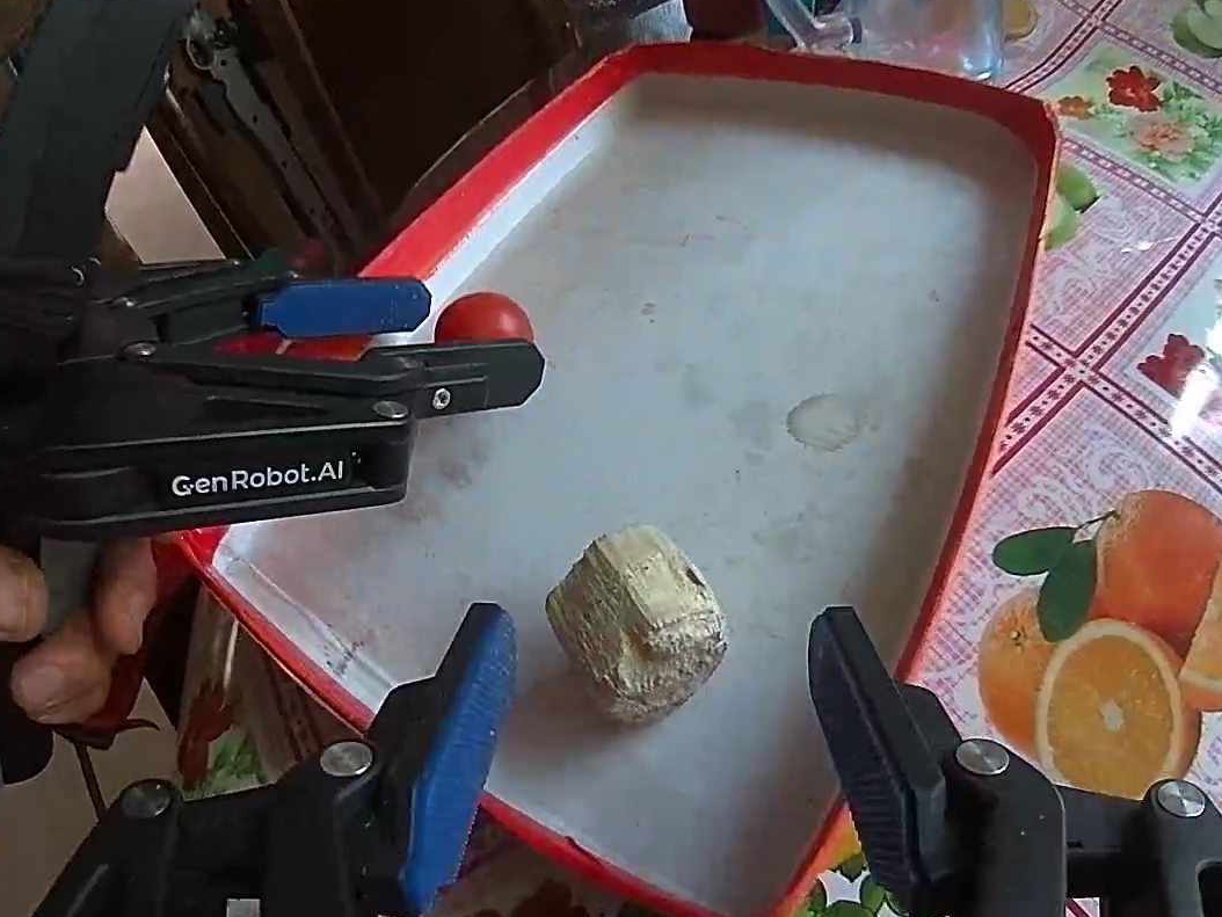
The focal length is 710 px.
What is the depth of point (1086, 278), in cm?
21.6
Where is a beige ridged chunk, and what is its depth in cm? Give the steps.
Position in the image: (640, 638)
Edge pixels: (576, 666), (703, 576)
Apparent span = √((703 - 576)² + (666 - 576)²) = 156 px
Actual span ≈ 3.2 cm
Distance from the camera = focal length · actual span / apparent span = 710 · 3.2 / 156 = 14.6 cm
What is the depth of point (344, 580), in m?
0.194
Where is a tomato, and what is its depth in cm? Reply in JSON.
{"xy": [486, 315], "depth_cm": 21.1}
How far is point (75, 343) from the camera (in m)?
0.098
